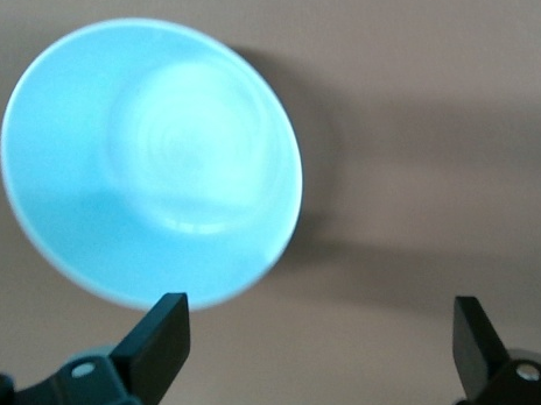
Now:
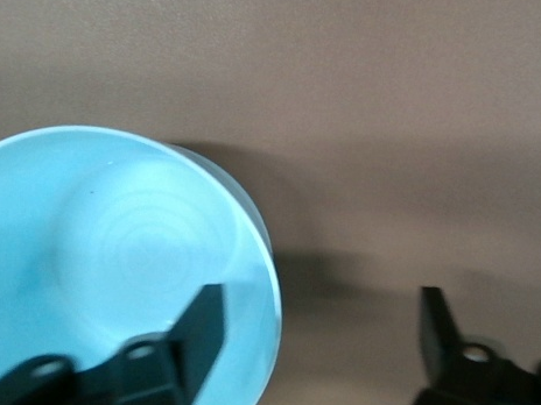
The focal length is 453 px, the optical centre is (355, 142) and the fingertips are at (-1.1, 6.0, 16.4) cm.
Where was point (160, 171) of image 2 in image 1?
[200, 70]
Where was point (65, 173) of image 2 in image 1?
[120, 69]
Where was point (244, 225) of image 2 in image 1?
[271, 122]
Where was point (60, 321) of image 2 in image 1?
[119, 205]
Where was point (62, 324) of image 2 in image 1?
[121, 207]
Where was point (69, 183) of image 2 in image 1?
[121, 80]
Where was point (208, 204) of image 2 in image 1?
[241, 102]
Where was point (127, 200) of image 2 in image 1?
[170, 97]
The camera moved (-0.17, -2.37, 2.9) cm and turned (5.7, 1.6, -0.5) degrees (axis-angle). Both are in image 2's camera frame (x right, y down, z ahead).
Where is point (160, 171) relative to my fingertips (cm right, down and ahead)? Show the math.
Match in image 1: (200, 70)
Lens distortion: small
Corrected for the turn = (200, 70) rotated by (-5.7, -1.6, 0.5) degrees = (188, 114)
Parallax in y = 114 - 171 = -57 px
Pixels from centre = 114 - 142 = -28 px
Depth = (focal length * move down - pixels from centre * move ahead) / parallax = (453 * (-2.37) - (-28) * 2.9) / (-57) = (-1073.61 - (-81.2)) / (-57) = -992.41 / (-57) = 17.4 cm
Right of the camera = (x - centre x) * depth / focal length = (160 - 355) * 17.4 / 453 = -7.5 cm
Down from the camera = (y - centre y) * depth / focal length = (171 - 142) * 17.4 / 453 = 1.1 cm
From the fingertips = (right, down, depth) - fingertips = (-7.5, 1.1, 17.4) - (-1.1, 6.0, 16.4) = (-6.4, -4.9, 1.0) cm
If I closed now, would that point be between the fingertips? no
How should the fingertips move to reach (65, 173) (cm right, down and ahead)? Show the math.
Match in image 1: (120, 69)
Lens distortion: small
Corrected for the turn = (120, 69) rotated by (-5.7, -1.6, 0.5) degrees = (107, 112)
Parallax in y = 112 - 173 = -61 px
Pixels from centre = 112 - 142 = -30 px
Depth = (focal length * move down - pixels from centre * move ahead) / parallax = (453 * (-2.37) - (-30) * 2.9) / (-61) = (-1073.61 - (-87)) / (-61) = -986.61 / (-61) = 16.2 cm
Right of the camera = (x - centre x) * depth / focal length = (65 - 355) * 16.2 / 453 = -10.4 cm
Down from the camera = (y - centre y) * depth / focal length = (173 - 142) * 16.2 / 453 = 1.1 cm
From the fingertips = (right, down, depth) - fingertips = (-10.4, 1.1, 16.2) - (-1.1, 6.0, 16.4) = (-9.3, -4.9, -0.2) cm
If I closed now, would that point be between the fingertips? no
